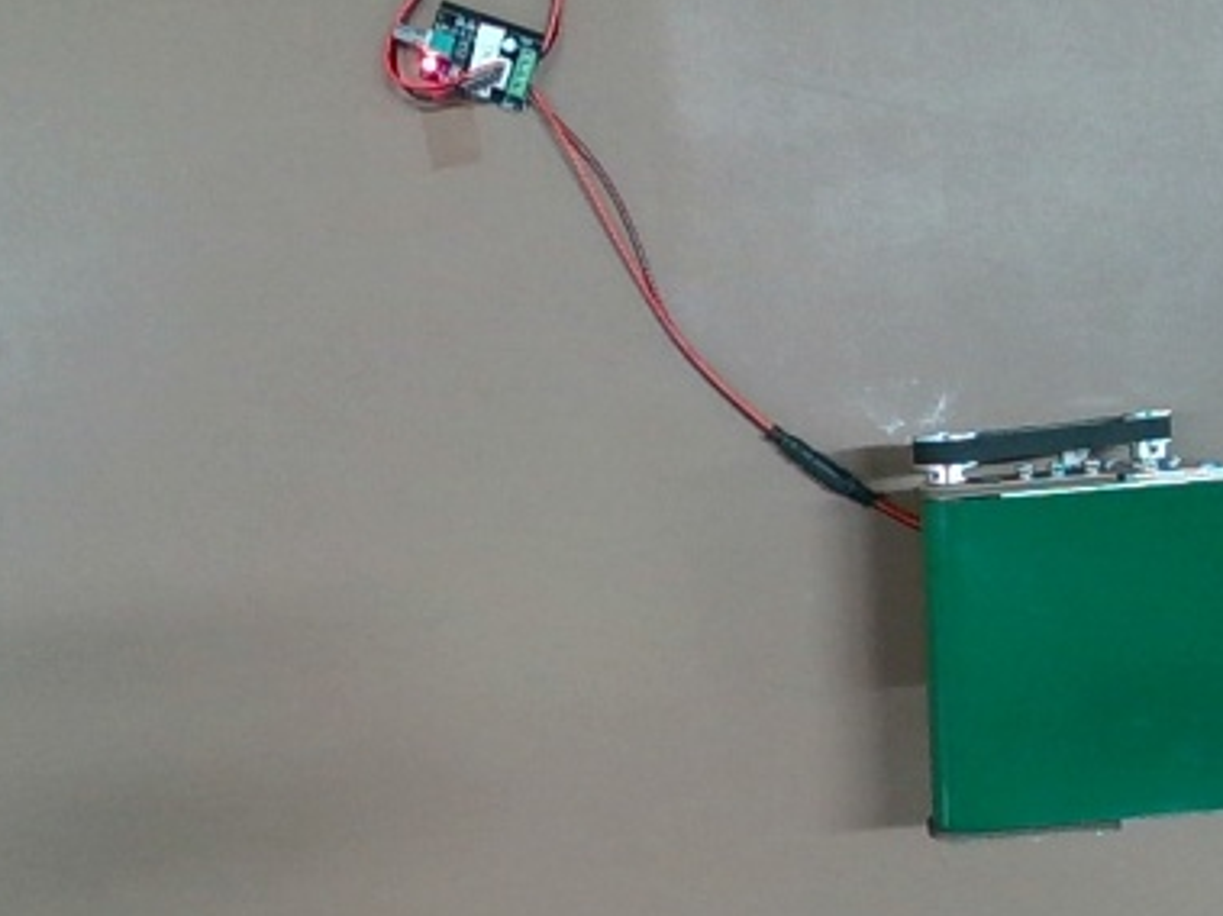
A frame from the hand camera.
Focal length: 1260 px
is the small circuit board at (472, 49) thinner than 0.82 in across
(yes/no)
no
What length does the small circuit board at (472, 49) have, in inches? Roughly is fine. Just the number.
2
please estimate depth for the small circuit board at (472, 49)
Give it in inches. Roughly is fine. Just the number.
22
